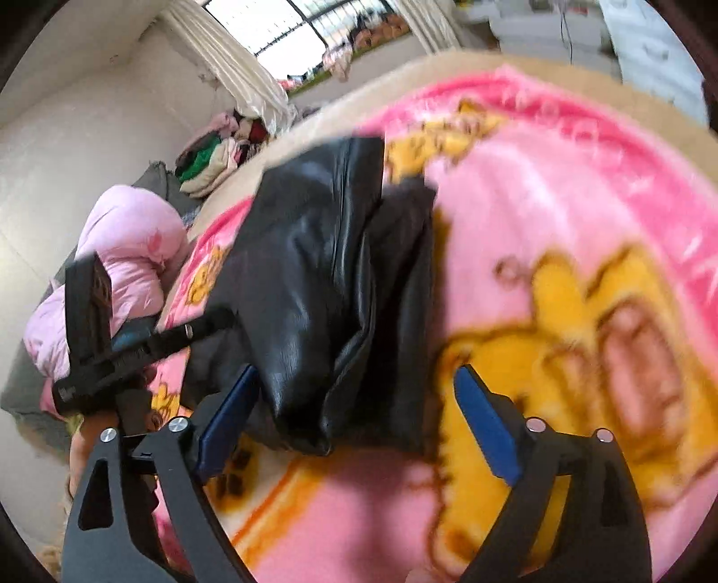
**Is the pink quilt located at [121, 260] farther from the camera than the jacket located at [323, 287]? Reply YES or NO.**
YES.

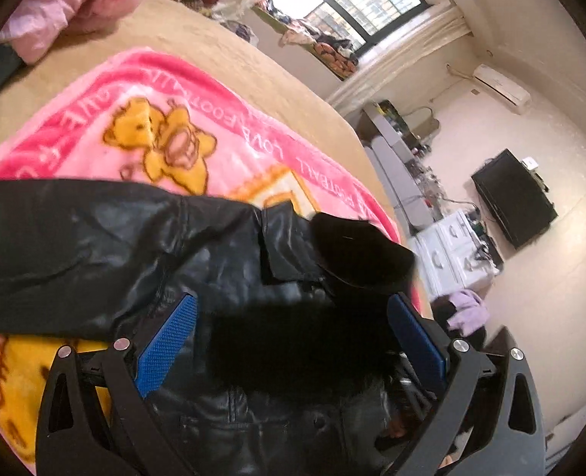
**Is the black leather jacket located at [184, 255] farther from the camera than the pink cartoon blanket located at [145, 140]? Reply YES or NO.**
NO.

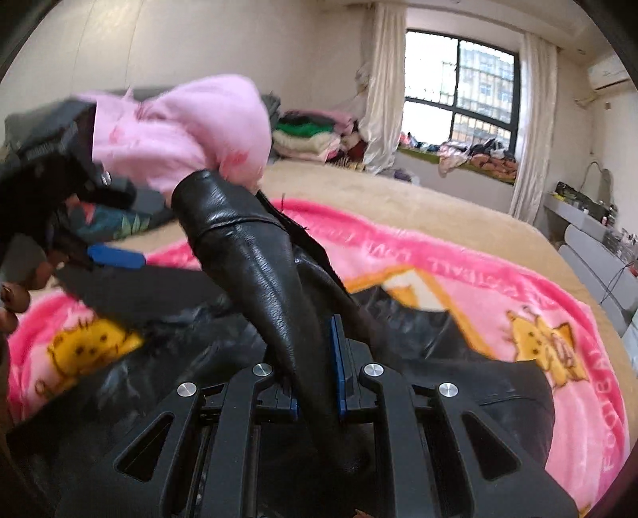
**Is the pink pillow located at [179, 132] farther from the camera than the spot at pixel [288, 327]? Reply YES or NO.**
YES.

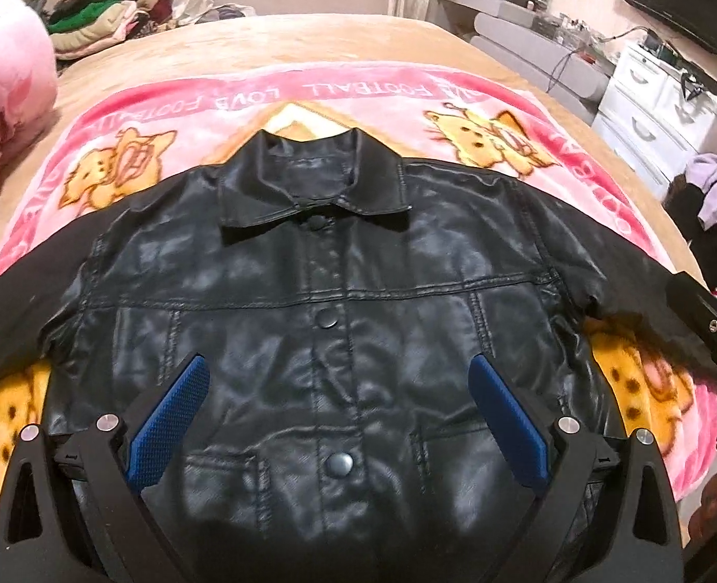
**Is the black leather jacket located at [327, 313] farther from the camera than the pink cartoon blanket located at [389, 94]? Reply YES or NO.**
NO.

